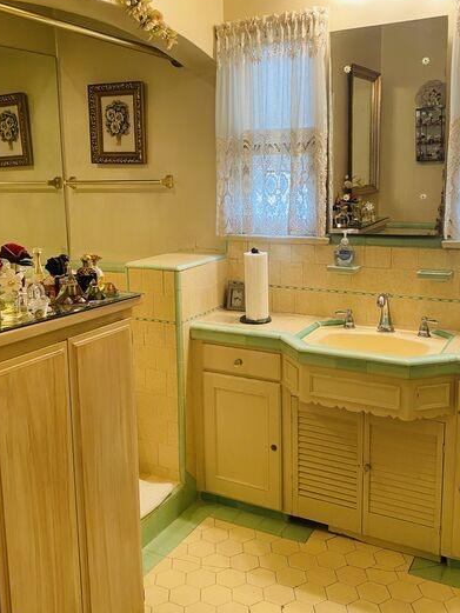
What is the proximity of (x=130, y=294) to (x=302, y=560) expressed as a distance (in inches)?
55.1

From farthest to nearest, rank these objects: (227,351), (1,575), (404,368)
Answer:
1. (227,351)
2. (404,368)
3. (1,575)

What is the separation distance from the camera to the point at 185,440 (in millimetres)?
3029

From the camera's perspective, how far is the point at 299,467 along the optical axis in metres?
2.83

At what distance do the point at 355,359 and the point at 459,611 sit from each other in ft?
3.20

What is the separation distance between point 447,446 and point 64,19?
2.70 m

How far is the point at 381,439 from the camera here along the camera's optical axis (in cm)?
262

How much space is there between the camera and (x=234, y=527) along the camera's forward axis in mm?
2918

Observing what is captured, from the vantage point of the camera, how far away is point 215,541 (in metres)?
2.82

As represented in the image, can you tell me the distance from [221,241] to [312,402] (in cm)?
103

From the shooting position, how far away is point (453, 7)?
257 cm

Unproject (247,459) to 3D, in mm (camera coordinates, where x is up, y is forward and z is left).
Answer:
(-705, 2935, -80)

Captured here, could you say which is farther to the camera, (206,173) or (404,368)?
(206,173)

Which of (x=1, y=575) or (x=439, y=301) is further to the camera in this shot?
(x=439, y=301)

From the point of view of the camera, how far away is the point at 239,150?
301cm

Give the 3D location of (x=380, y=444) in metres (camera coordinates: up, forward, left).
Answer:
(-0.56, 2.62, -0.62)

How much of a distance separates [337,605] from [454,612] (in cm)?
42

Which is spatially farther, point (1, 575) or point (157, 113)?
point (157, 113)

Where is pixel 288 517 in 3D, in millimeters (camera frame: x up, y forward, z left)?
(-969, 2950, -270)

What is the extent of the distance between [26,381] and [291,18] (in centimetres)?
208

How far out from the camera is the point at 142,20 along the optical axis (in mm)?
2450

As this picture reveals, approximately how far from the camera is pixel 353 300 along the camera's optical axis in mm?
3000

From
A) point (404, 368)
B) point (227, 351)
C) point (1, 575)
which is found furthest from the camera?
point (227, 351)
